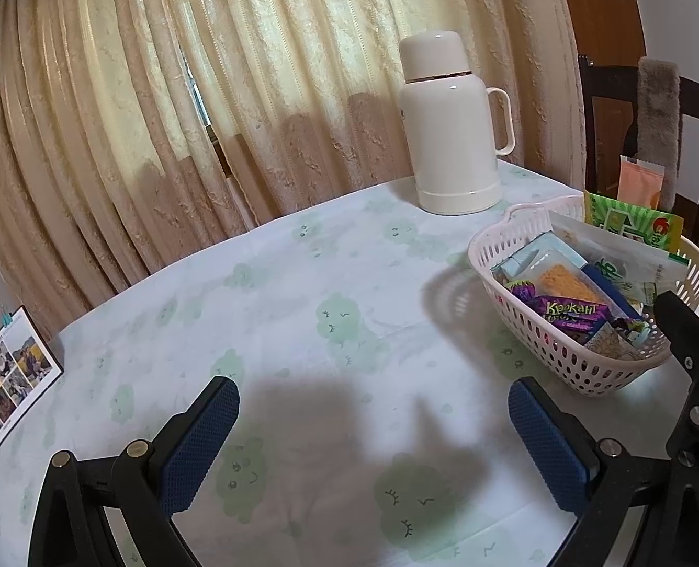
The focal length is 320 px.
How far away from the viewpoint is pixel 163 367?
0.322 m

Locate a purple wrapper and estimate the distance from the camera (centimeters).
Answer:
(569,310), 14.4 centimeters

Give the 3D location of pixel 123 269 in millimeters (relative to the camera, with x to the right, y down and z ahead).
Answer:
(-722, -46, 840)

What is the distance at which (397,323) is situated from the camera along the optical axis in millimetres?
280

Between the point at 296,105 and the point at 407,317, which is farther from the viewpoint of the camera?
the point at 296,105

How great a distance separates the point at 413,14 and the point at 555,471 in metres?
1.098

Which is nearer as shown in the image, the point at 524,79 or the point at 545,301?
the point at 545,301

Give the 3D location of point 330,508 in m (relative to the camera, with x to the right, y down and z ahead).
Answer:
(-0.014, 0.138, 0.162)

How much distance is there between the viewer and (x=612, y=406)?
0.485 feet

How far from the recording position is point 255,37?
67.1 cm

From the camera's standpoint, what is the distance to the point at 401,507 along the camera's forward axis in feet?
0.499

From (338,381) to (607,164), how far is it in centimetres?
199.3

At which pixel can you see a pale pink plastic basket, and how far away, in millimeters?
(548, 349), 156 millimeters

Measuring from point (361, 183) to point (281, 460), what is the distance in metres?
0.849

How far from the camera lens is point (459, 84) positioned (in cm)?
31.9

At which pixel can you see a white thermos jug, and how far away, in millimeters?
(451, 125), 346 millimeters

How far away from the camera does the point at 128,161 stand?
29.29 inches

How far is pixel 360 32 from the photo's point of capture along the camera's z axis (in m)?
0.732

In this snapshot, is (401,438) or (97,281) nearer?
(401,438)

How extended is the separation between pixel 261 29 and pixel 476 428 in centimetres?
100.1
